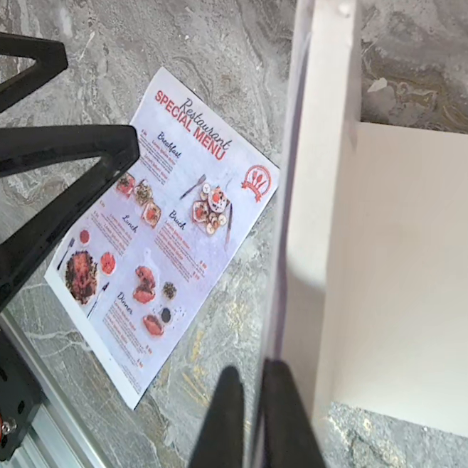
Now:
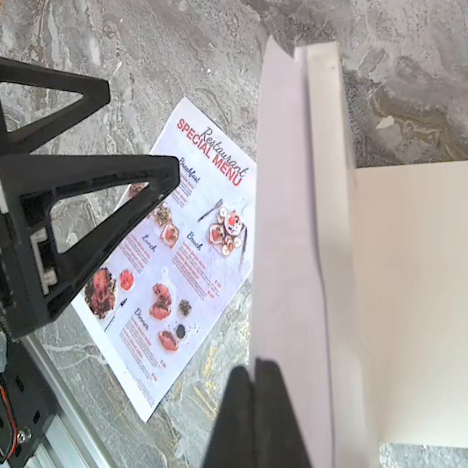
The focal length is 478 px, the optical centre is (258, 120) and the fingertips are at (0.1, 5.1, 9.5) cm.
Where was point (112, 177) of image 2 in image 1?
[49, 153]
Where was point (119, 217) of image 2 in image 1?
[65, 200]
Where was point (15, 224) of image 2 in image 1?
out of view
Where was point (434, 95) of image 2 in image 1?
[431, 53]
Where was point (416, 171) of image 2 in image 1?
[415, 138]
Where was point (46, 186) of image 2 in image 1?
out of view
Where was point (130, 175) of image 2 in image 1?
[73, 150]
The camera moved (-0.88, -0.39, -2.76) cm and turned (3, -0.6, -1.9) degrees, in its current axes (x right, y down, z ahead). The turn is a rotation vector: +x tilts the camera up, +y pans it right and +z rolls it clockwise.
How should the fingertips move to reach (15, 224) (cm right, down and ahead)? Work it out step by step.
Match in image 1: out of view, so can't triangulate
Depth ≈ 17.0 cm
Right of the camera ≈ -8.6 cm
Down from the camera ≈ 3.5 cm
Offset = (right, down, depth) − fingertips = (-8.6, 3.5, 17.0) − (0.1, 5.1, 9.5) = (-8.7, -1.6, 7.5) cm
Between the fingers? no
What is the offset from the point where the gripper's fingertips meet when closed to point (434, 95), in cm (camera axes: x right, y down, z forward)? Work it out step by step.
Match in image 1: (431, 53)
Lens distortion: small, but non-square pixels can throw off triangulation
Depth ≈ 32.0 cm
Right of the camera ≈ 11.9 cm
Down from the camera ≈ -1.5 cm
Offset = (right, down, depth) − fingertips = (11.9, -1.5, 32.0) − (0.1, 5.1, 9.5) = (11.8, -6.6, 22.5) cm
Between the fingers? no
